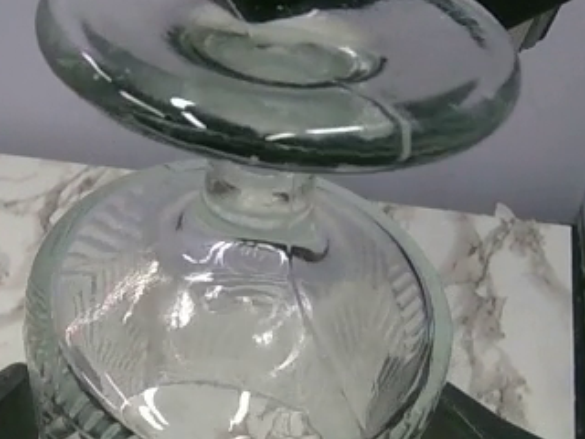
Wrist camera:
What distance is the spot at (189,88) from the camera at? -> The estimated depth of the spot at (189,88) from the camera is 80 mm.
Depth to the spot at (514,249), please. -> In this image, the depth of the spot at (514,249) is roughly 631 mm.
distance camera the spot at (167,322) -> The spot at (167,322) appears at a camera distance of 109 mm.
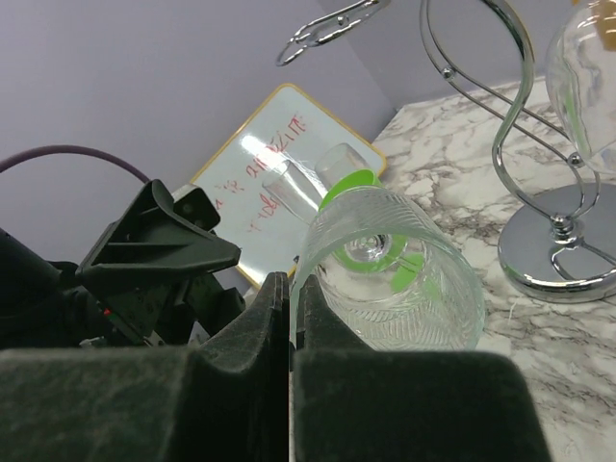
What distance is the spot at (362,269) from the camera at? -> The estimated depth of the spot at (362,269) from the camera is 190 mm.
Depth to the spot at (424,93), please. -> In this image, the depth of the spot at (424,93) is roughly 865 mm.
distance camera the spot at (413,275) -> The spot at (413,275) appears at a camera distance of 189 mm.
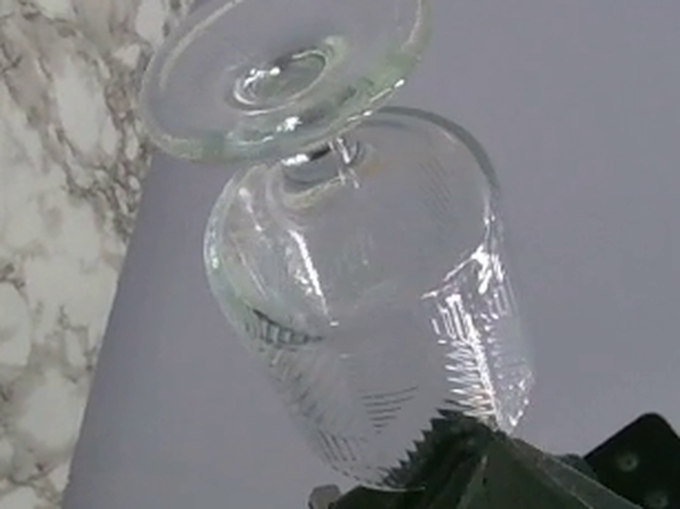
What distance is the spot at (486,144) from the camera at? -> The estimated depth of the spot at (486,144) from the camera is 740 mm.
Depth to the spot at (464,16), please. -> In this image, the depth of the spot at (464,16) is roughly 766 mm.
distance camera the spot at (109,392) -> The spot at (109,392) appears at a camera distance of 732 mm.
